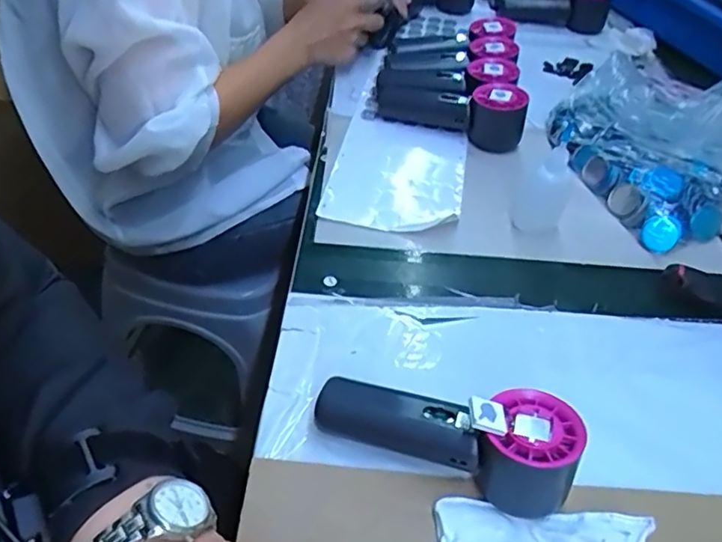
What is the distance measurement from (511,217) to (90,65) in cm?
42.6

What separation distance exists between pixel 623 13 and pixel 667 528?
33.37 inches

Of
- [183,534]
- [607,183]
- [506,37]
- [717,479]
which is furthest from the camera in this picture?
[506,37]

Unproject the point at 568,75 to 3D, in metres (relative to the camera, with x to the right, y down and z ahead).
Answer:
(0.275, -0.259, 0.774)

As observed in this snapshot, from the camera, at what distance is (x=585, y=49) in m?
0.836

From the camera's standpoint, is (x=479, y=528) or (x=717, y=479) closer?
(x=479, y=528)

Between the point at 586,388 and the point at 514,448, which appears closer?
the point at 514,448

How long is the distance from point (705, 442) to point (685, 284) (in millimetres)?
132

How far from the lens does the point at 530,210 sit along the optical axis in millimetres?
561

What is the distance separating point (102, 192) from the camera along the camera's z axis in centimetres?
68.6

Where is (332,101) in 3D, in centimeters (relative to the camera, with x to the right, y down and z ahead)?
(-3.3, -19.9, 68.9)

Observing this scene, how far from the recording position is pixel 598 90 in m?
0.643

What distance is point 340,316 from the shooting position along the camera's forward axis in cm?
45.1

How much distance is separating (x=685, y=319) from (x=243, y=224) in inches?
19.41

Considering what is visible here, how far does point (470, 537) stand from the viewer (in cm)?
33.0

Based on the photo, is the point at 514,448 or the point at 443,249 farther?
the point at 443,249

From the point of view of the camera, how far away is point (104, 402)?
0.302m

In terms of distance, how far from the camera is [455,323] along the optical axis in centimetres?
45.6

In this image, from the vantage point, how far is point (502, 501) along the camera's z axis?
1.162 feet

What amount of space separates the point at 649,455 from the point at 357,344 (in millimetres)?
218

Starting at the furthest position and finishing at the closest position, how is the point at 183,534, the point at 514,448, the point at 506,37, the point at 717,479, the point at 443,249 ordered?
the point at 506,37, the point at 443,249, the point at 717,479, the point at 514,448, the point at 183,534

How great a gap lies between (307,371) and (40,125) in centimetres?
45.4

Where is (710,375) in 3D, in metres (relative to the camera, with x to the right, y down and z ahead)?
(0.258, 0.077, 0.429)
